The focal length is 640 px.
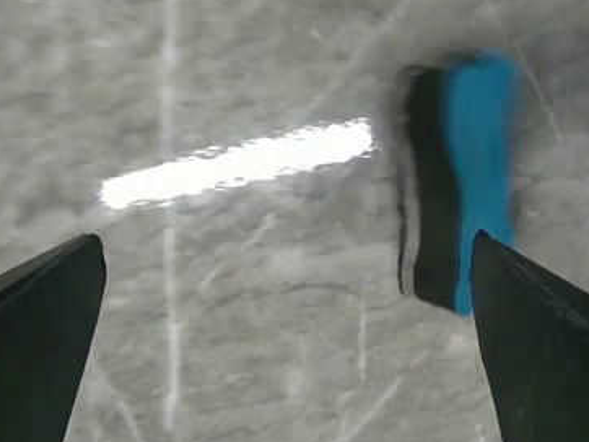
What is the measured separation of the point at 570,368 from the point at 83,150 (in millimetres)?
187

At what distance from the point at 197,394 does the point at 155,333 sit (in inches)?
1.28

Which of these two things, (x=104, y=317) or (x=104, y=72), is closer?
(x=104, y=72)

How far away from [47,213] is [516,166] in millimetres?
173

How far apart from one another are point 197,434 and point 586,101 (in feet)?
0.68

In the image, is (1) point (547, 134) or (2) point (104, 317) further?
(2) point (104, 317)

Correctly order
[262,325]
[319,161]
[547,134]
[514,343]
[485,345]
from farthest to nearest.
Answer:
1. [262,325]
2. [319,161]
3. [547,134]
4. [485,345]
5. [514,343]

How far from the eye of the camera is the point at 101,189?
239 millimetres

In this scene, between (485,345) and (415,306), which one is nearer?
(485,345)

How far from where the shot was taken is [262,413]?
0.887 ft

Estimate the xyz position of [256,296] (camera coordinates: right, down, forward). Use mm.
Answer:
(-14, 28, 244)

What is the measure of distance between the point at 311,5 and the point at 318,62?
0.02m

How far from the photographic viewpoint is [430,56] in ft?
0.62

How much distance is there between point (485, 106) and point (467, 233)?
0.04m

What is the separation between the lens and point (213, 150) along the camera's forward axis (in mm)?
220

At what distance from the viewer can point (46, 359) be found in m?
0.12

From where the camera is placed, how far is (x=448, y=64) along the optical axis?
0.19m

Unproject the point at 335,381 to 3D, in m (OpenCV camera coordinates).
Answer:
(0.016, 0.062, 0.254)

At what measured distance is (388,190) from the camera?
0.698ft

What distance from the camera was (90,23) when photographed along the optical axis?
0.688 ft

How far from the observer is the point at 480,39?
0.18 metres

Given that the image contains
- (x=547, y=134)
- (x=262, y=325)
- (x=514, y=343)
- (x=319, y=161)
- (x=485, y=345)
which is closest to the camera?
(x=514, y=343)

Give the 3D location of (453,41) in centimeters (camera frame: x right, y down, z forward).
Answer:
(4.7, -5.4, 18.6)
